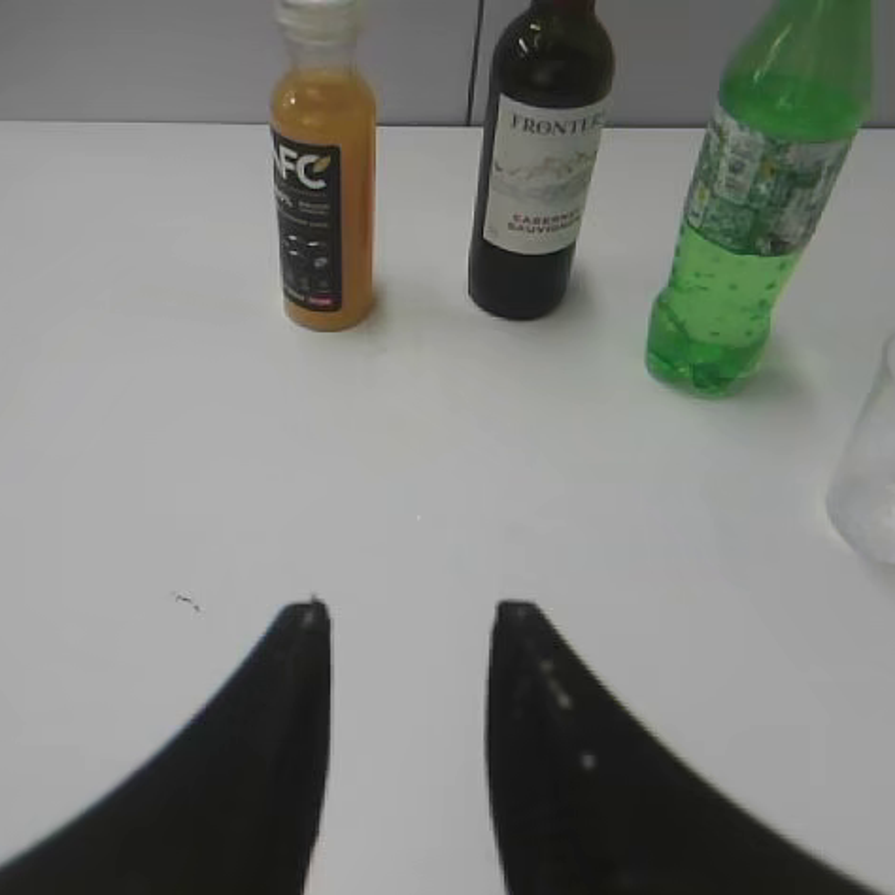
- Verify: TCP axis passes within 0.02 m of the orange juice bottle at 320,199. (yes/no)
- No
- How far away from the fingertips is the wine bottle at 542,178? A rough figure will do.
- Something like 0.39 m.
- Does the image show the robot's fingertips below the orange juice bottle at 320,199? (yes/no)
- Yes.
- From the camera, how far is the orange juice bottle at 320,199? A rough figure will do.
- The orange juice bottle at 320,199 sits about 0.47 m away.
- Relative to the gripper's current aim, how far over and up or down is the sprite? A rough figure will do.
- 0.16 m to the right and 0.02 m up should do it.
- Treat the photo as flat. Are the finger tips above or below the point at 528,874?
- The finger tips appear above the point at 528,874 in the photo.
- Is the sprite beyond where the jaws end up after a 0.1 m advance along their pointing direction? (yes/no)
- Yes
